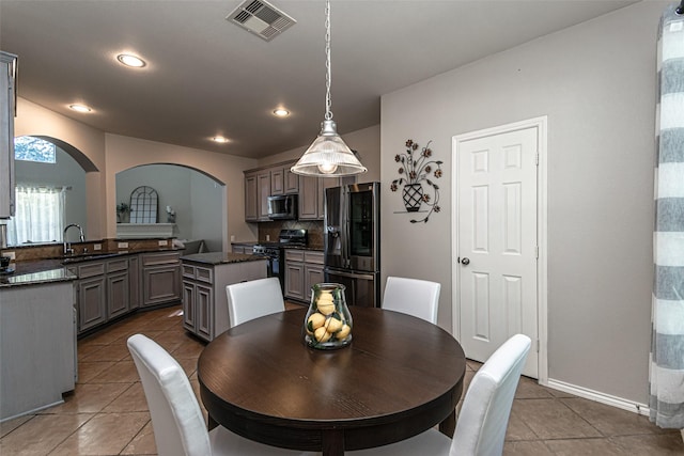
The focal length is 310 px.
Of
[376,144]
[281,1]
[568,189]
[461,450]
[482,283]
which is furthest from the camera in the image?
[376,144]

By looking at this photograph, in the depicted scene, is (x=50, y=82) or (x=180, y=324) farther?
(x=180, y=324)

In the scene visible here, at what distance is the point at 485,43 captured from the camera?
242 cm

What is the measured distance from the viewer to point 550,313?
7.75 ft

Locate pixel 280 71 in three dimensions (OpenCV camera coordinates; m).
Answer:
(-0.55, -1.41, 2.79)

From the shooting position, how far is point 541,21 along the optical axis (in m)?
2.18

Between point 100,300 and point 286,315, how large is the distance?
3127 mm

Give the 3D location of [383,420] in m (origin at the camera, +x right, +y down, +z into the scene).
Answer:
(0.12, 0.55, 0.89)

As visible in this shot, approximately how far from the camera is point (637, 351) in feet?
6.65

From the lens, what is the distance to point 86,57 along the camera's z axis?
2.53 meters

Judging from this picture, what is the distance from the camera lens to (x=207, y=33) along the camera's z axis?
88.0 inches

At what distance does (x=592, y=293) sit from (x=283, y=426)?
233 cm

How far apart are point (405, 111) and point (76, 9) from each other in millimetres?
2648

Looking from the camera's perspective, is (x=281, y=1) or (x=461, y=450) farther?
(x=281, y=1)

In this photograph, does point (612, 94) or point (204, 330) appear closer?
point (612, 94)

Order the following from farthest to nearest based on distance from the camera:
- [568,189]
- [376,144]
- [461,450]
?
[376,144] → [568,189] → [461,450]

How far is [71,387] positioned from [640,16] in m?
4.64

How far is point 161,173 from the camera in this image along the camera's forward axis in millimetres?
8773

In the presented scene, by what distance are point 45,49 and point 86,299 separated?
97.0 inches

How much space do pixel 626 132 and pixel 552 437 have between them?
1981 mm

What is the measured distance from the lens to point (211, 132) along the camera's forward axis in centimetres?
465

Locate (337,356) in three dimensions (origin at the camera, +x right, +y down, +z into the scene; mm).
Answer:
(-20, 528, 1278)

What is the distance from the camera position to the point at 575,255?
7.38ft
